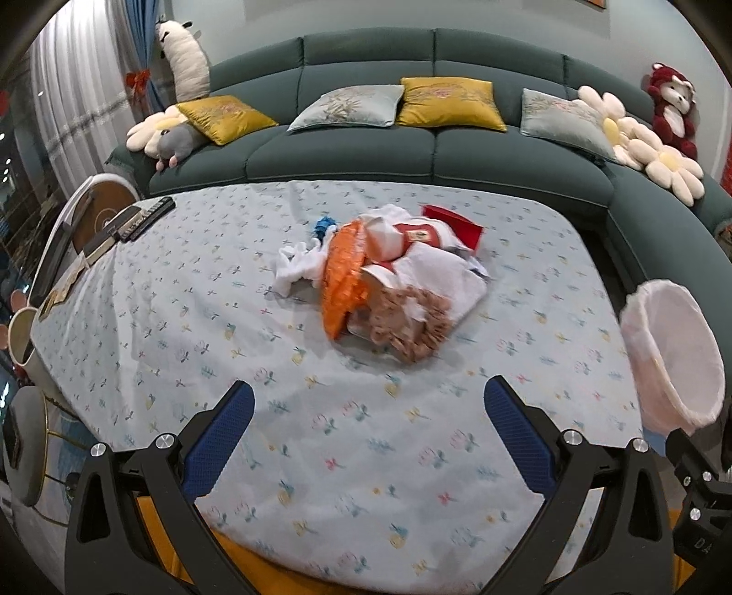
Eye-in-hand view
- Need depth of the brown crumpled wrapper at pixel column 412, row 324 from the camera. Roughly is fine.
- approximately 25 centimetres
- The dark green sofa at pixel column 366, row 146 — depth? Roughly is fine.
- approximately 85 centimetres
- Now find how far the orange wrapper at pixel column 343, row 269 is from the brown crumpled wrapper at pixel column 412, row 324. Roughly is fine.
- approximately 8 centimetres
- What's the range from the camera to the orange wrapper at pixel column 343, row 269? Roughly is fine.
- approximately 27 centimetres
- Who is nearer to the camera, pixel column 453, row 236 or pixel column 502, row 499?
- pixel column 502, row 499
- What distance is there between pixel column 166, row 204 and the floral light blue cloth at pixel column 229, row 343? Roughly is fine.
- approximately 54 centimetres
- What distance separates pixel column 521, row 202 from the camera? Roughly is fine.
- approximately 46 centimetres
